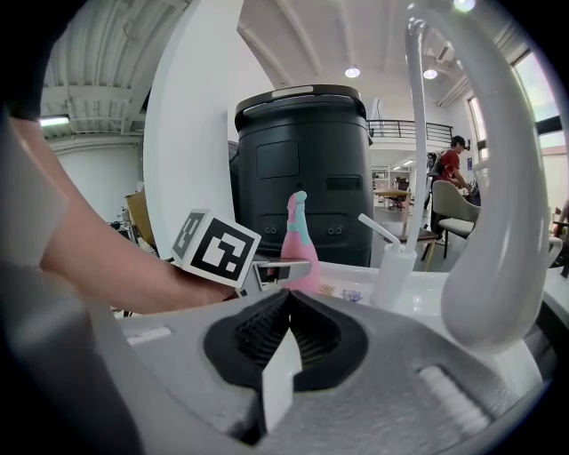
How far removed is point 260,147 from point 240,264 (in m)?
0.446

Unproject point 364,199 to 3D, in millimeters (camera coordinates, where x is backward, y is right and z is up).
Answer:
(-421, 271, 88)

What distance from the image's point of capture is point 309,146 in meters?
0.400

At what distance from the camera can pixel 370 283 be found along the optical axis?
258 millimetres

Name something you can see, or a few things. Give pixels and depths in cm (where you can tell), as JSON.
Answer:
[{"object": "curved white faucet", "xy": [489, 222]}, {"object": "white pump bottle", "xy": [391, 271], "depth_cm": 18.1}]

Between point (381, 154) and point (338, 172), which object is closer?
point (338, 172)

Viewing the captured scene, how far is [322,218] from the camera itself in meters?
0.447

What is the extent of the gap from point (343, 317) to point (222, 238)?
0.119m

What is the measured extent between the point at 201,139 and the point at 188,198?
0.186 metres

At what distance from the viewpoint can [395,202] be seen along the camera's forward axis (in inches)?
155.47

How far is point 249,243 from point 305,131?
426mm

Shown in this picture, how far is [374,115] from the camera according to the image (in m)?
3.948

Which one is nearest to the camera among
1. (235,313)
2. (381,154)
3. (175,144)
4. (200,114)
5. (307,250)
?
(235,313)

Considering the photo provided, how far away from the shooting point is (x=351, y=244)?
45.4cm

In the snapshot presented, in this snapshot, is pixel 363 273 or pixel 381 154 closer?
pixel 363 273

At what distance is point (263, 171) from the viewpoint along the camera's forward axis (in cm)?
45.7

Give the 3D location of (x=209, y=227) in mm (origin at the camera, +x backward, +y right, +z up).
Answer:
(-117, -73, -3)

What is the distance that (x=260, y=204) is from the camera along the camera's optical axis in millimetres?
493
